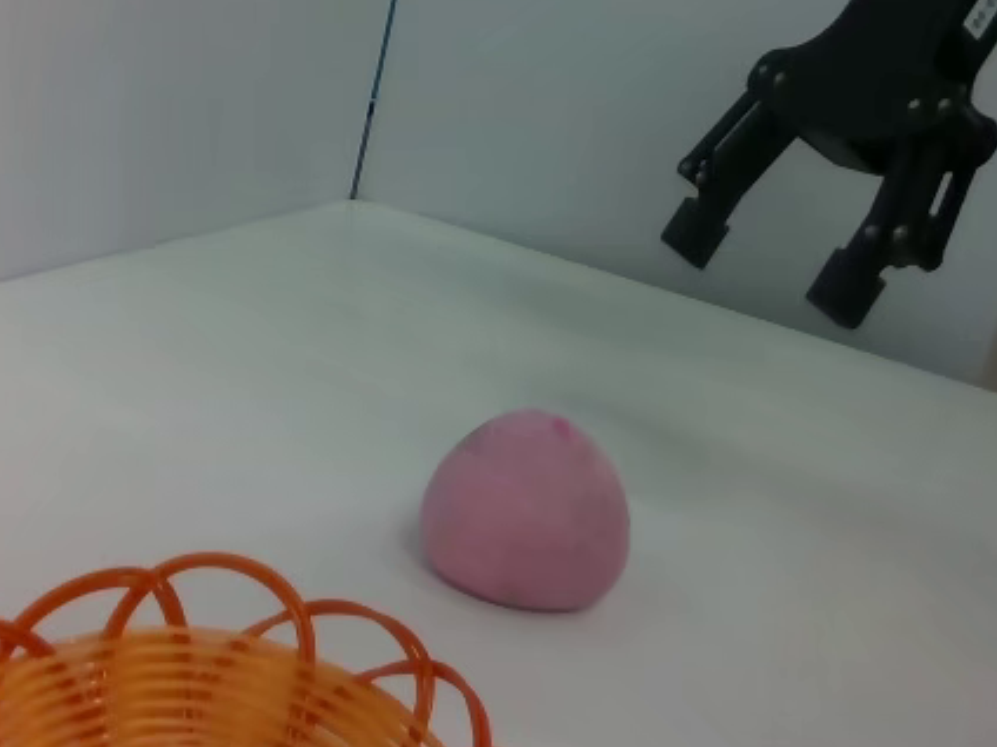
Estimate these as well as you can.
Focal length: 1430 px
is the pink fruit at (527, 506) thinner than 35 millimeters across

No

